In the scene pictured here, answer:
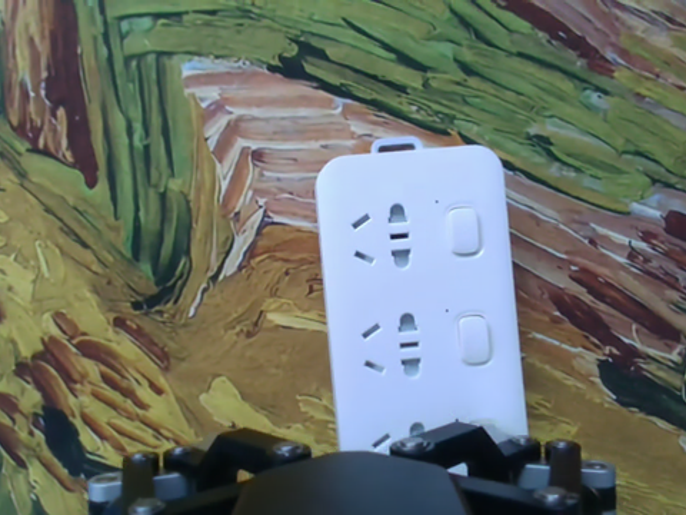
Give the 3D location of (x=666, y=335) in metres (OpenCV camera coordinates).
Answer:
(0.141, 0.034, 0.278)

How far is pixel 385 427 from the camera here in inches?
9.52

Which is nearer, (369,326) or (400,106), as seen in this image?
(369,326)

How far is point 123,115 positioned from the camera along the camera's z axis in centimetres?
26.4

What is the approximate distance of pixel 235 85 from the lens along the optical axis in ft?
0.87

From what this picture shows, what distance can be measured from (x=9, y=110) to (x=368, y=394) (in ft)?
0.59

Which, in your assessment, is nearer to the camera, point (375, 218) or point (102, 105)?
point (375, 218)

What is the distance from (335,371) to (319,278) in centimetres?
4.5

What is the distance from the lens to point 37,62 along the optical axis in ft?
0.86

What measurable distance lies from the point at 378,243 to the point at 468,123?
0.07 m

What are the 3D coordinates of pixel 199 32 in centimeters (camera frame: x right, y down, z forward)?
(-5.8, -9.2, 26.5)

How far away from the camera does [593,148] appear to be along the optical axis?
0.900ft

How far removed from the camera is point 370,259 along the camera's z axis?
9.48 inches

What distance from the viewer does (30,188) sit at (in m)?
0.26

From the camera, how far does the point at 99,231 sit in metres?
0.27

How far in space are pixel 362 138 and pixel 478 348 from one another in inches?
3.87

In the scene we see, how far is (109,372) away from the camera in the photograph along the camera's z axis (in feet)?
0.87

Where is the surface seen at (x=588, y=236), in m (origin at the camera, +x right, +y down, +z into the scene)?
(0.106, -0.009, 0.275)

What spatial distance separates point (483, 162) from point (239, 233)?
0.337 ft

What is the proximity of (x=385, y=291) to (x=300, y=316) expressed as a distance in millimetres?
46
